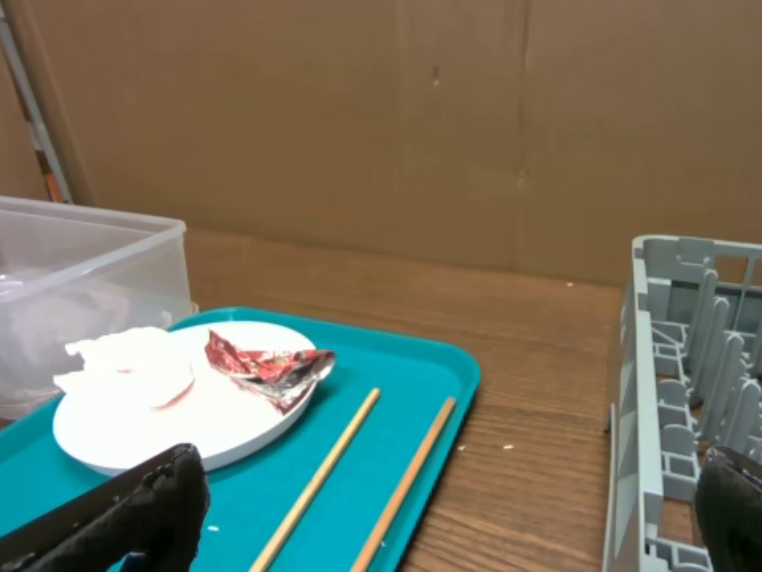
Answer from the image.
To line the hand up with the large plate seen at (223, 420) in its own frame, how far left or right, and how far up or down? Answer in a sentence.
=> Go 16.9 cm left and 17.8 cm down.
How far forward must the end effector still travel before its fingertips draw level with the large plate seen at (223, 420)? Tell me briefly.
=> 23.1 cm along the approach axis.
